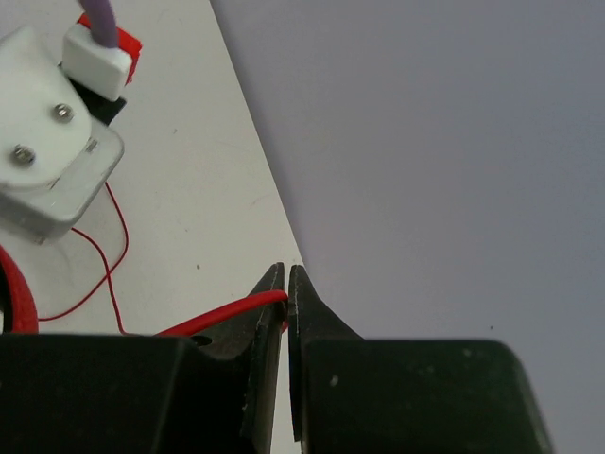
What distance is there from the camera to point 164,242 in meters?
0.51

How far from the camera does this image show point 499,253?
0.51m

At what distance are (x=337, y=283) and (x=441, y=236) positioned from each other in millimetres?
221

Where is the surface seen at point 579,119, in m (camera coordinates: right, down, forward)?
(0.311, -0.127, 0.412)

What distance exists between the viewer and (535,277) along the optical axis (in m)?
0.49

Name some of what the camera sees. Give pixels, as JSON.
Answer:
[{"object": "red cable", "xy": [222, 313]}]

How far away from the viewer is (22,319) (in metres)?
0.18

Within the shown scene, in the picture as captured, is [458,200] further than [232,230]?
No

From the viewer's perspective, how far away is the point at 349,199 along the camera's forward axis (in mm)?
621

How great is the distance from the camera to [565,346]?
0.49 meters

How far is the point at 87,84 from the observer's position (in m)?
0.12

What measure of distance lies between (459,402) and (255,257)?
609 mm

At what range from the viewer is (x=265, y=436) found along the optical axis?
72mm

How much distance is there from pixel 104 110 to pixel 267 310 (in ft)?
0.30

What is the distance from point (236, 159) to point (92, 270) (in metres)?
0.30

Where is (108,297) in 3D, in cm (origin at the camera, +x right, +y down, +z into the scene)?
(-23.6, 7.8, 44.5)

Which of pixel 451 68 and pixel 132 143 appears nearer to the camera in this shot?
pixel 451 68

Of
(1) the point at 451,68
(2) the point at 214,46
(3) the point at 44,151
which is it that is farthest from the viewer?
(2) the point at 214,46
